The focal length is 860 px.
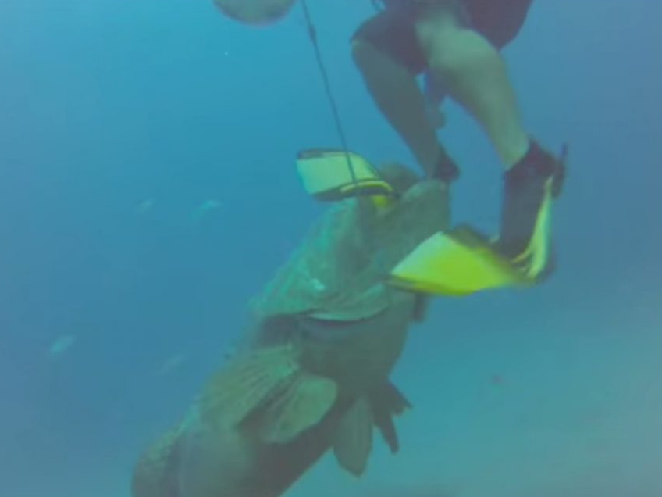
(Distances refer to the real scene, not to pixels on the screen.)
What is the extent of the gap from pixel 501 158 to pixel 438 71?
33 centimetres

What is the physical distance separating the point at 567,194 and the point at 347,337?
26.2 ft

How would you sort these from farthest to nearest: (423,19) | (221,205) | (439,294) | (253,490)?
(221,205)
(253,490)
(423,19)
(439,294)

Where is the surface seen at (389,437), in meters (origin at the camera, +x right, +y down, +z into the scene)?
(0.22, 0.72, 3.28)

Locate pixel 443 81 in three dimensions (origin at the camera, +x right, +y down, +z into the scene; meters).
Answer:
(0.33, -0.49, 2.51)

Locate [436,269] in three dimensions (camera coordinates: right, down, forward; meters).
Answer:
(0.25, 0.05, 2.04)

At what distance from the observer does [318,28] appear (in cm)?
654

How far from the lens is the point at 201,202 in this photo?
12059mm

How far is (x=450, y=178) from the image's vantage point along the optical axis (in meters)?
2.93

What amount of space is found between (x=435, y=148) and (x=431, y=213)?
215mm

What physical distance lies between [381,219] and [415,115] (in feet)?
1.16

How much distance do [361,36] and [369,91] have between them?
0.19 metres

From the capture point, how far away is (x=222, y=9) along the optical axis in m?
2.87

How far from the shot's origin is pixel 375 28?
2.73 m

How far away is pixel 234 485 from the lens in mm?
2955

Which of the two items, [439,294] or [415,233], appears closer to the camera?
[439,294]

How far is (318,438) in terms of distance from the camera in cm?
297

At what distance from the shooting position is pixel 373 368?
9.56ft

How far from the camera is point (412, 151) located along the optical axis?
293 cm

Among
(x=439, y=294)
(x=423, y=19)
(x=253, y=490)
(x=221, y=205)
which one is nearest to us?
(x=439, y=294)

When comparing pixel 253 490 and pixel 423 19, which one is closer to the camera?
pixel 423 19

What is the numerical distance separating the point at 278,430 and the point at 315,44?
1249 millimetres

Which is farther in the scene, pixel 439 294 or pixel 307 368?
pixel 307 368
